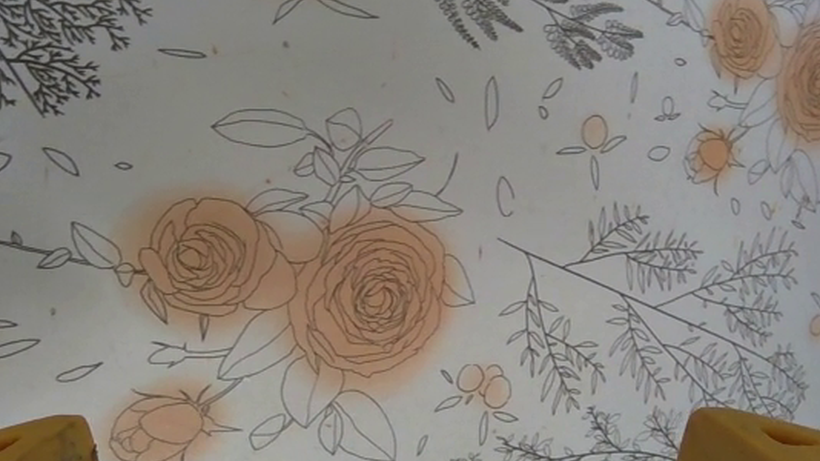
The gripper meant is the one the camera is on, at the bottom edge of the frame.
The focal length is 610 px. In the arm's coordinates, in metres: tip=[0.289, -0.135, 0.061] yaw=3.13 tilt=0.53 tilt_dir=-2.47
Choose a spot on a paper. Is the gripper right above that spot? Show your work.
Paper: pixel (378, 179)
Going straight down, the gripper lands at: (292, 343)
Offset right in the image ≈ 0.022 m
Offset up in the image ≈ 0.038 m
Image right, in the arm's axes = (cos(yaw), sin(yaw)) = (cos(3.13), sin(3.13)) = (-1.000, 0.012)
Image up, in the arm's axes = (-sin(yaw), cos(yaw)) = (-0.012, -1.000)
Move = offset right × image right + offset up × image up = 0.022 × (-1.000, 0.012) + 0.038 × (-0.012, -1.000) = (-0.022, -0.038) m
New position = tip + move = (0.289, -0.135) + (-0.022, -0.038) = (0.267, -0.173) m
Distance to move = √((-0.022)² + (-0.038)²) = 0.044 m
Lined up (within 0.02 m)? 0.044 ≥ 0.02, so no
